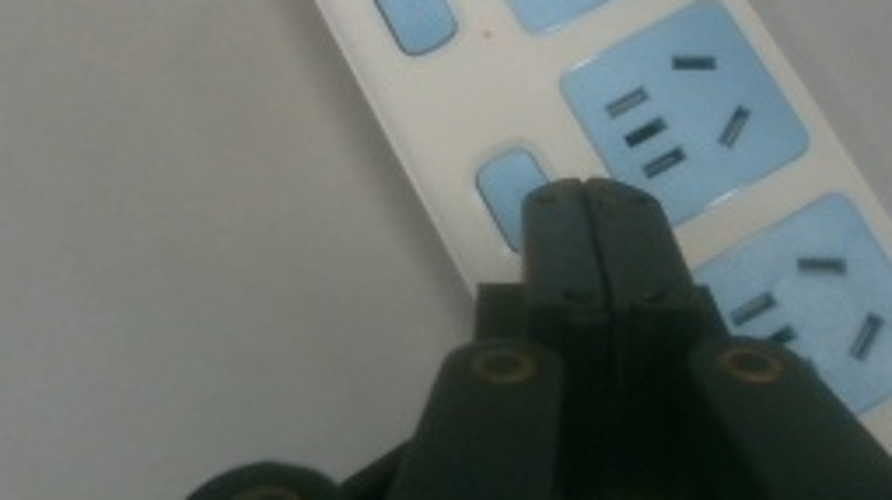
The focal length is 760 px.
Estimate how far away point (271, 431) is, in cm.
15.6
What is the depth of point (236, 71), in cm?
16.9
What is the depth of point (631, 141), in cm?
13.4
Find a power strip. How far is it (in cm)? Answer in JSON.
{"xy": [561, 50], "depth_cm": 13.8}
